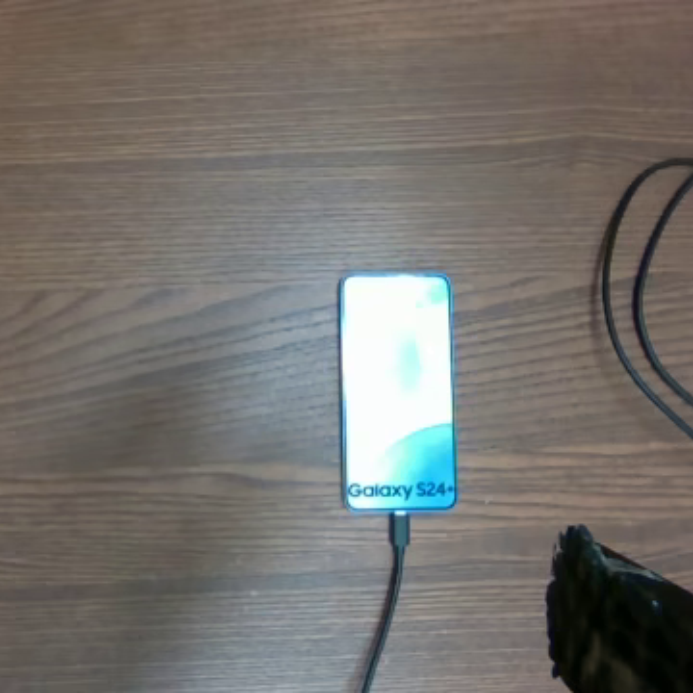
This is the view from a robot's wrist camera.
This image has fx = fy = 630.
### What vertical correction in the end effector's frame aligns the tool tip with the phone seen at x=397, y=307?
8.8 cm down

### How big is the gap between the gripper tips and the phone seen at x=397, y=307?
34.2 cm

